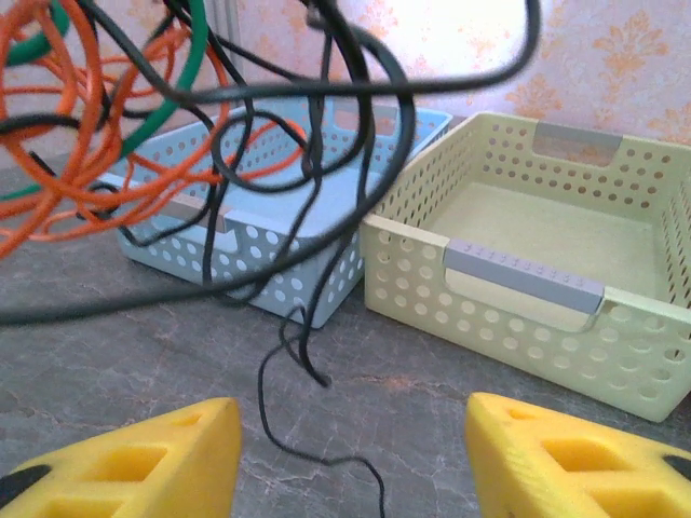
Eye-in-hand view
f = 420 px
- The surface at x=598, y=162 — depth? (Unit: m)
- 0.425 m.
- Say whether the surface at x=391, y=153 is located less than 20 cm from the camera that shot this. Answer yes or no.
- No.
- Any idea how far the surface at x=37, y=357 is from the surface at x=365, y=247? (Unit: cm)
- 21.8 cm.
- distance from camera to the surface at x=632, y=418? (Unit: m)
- 0.239 m.
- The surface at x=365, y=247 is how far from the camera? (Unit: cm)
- 27.4 cm.
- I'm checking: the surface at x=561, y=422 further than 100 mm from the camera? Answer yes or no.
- No.
